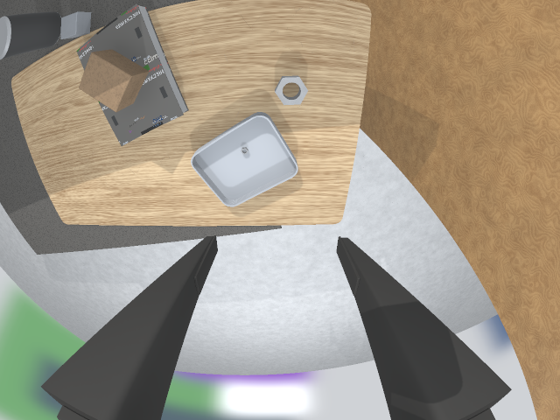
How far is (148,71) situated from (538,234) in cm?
54.8

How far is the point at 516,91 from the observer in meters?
0.162

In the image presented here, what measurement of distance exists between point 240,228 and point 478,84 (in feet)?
1.618

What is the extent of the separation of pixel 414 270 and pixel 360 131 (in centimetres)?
135.2

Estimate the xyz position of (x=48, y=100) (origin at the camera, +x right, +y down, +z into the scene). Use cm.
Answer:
(-43.2, -20.5, 25.6)

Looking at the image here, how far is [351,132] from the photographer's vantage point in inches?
13.61

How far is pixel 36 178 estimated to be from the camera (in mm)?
353

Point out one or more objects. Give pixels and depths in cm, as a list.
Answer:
- cube (83, 29): 19.0 cm
- box (112, 79): 20.7 cm
- book (157, 84): 26.2 cm
- nut (296, 98): 29.5 cm
- tray (248, 168): 37.6 cm

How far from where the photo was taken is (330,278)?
1693 mm

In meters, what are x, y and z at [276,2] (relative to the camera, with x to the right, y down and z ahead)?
(-0.005, -0.270, 0.225)

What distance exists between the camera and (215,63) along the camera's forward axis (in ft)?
0.901

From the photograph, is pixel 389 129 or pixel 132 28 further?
pixel 389 129

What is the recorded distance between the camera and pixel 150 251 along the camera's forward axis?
1.462 m

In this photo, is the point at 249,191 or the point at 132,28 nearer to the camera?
the point at 132,28

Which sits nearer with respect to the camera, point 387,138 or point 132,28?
point 132,28

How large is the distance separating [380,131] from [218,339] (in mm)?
2690

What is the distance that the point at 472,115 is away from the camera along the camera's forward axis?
26.5 cm

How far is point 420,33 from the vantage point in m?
0.319
